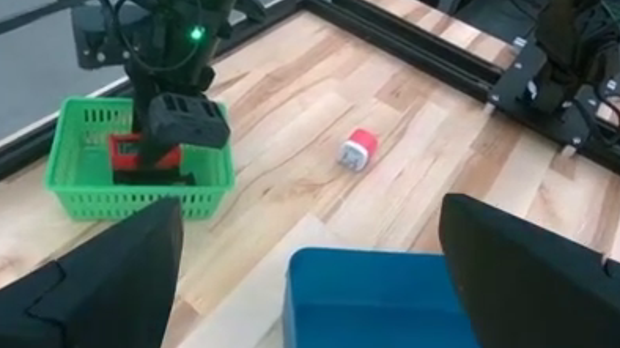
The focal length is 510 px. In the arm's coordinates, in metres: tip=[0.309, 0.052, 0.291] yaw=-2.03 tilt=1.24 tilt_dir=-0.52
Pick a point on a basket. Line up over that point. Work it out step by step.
Basket: pixel (115, 202)
Where the gripper would land: below the picture
Gap right in the picture ≈ -0.099 m
Gap up in the picture ≈ 0.221 m
Picture right, in the arm's axes = (cos(yaw), sin(yaw)) = (cos(-2.03), sin(-2.03)) = (-0.443, -0.896)
Picture up, in the arm's axes = (-sin(yaw), cos(yaw)) = (0.896, -0.443)
Move = gap right * picture right + gap up * picture up = -0.099 * (-0.443, -0.896) + 0.221 * (0.896, -0.443) = (0.242, -0.009) m
New position = tip + move = (0.309, 0.052) + (0.242, -0.009) = (0.551, 0.043) m
Length of the move = sqrt(0.242^2 + (-0.009)^2) = 0.242 m
Lined up to begin with (within 0.02 m)? 0.242 >= 0.02, so no
